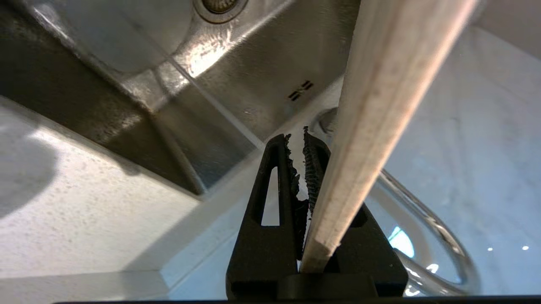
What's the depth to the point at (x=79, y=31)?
Roughly 36.0 cm
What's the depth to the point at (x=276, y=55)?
Roughly 52.5 cm
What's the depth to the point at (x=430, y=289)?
Roughly 28.3 cm
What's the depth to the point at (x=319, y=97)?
Roughly 48.3 cm
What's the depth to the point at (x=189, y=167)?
Roughly 47.6 cm
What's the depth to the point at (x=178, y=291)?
Roughly 49.8 cm
